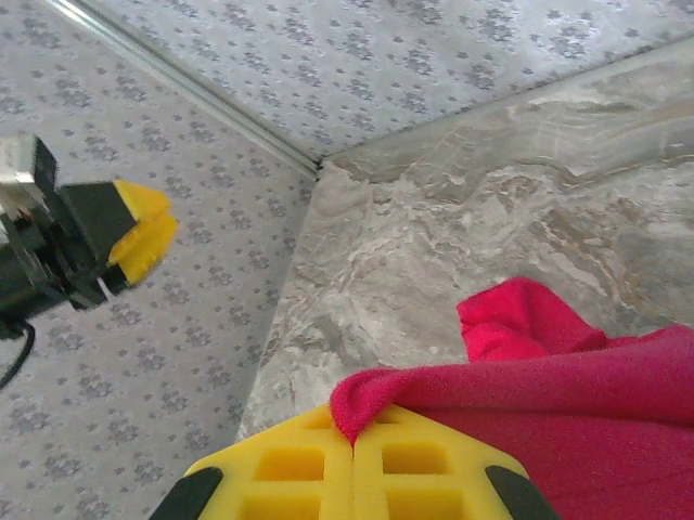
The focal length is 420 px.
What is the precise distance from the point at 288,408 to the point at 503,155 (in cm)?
47.8

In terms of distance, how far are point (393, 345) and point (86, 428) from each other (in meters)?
0.484

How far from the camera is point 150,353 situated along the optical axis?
700 mm

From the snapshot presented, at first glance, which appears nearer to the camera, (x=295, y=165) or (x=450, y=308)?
(x=450, y=308)

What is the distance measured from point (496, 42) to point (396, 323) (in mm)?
372

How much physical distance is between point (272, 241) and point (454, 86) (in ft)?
1.494

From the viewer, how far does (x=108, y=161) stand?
66.8 cm

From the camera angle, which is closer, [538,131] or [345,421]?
[345,421]

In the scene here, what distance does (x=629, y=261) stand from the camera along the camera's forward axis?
38.8 cm

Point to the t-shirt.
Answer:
(564, 402)

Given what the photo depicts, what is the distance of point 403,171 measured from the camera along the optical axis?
0.669 m

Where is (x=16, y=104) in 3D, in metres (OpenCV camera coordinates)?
(-0.468, -0.221, 0.592)

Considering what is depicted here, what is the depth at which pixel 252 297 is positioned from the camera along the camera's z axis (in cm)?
83.1

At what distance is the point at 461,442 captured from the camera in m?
0.070

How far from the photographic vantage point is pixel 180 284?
0.737 m

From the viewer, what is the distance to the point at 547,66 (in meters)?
0.526

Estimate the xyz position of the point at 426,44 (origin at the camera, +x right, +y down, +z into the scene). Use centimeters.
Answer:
(10.2, -28.1, 54.8)

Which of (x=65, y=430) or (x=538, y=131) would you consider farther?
(x=65, y=430)
